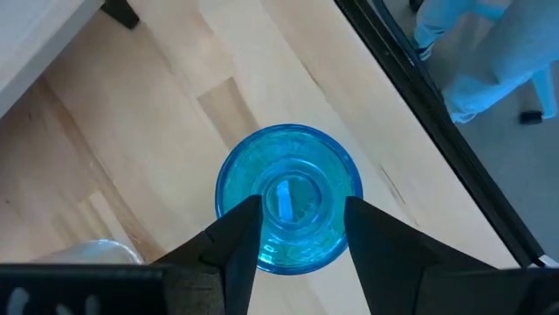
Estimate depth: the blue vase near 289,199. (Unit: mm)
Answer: 126 mm
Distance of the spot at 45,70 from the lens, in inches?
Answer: 8.1 in
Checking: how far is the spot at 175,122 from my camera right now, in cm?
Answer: 20.9 cm
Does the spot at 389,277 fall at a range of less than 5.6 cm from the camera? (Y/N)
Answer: N
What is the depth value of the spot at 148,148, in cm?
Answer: 20.6 cm
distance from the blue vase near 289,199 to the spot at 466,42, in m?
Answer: 1.209 m
